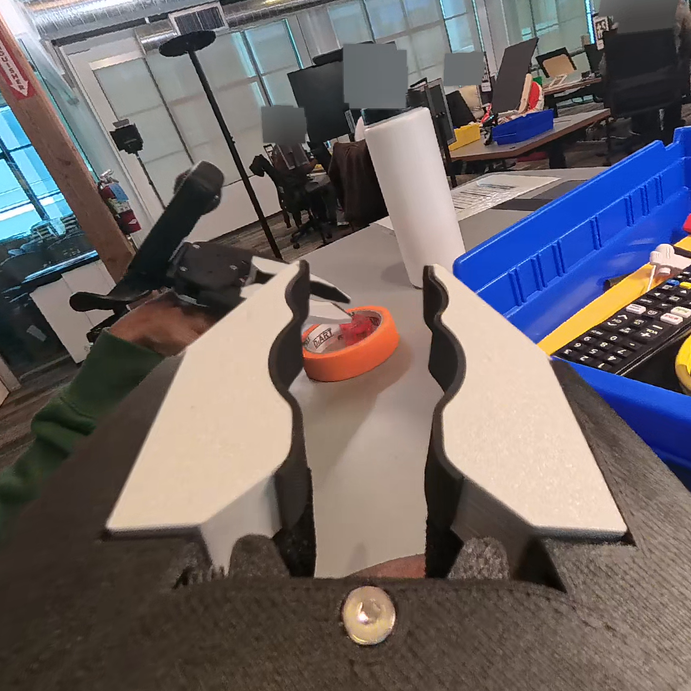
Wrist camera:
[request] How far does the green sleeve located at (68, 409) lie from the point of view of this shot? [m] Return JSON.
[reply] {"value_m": 0.379}
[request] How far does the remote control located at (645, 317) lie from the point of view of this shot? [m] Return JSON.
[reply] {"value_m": 0.277}
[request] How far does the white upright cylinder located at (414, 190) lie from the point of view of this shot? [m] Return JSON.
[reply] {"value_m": 0.452}
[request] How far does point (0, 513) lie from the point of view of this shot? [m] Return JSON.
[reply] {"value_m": 0.377}
